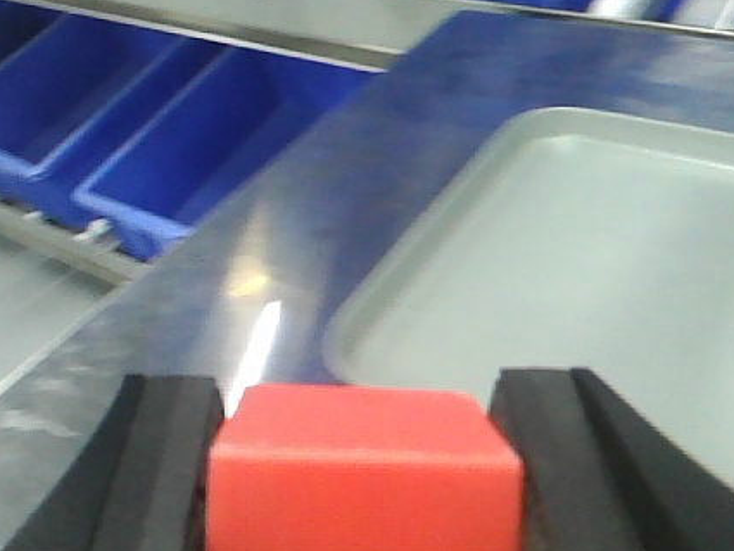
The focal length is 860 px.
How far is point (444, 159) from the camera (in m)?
0.522
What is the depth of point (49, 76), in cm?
163.7
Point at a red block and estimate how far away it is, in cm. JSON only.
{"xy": [365, 505], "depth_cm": 8.9}
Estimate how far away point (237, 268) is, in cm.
49.0
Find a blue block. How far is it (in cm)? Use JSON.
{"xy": [246, 107], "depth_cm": 144.7}
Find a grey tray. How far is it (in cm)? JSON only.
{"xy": [722, 272], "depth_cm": 41.3}
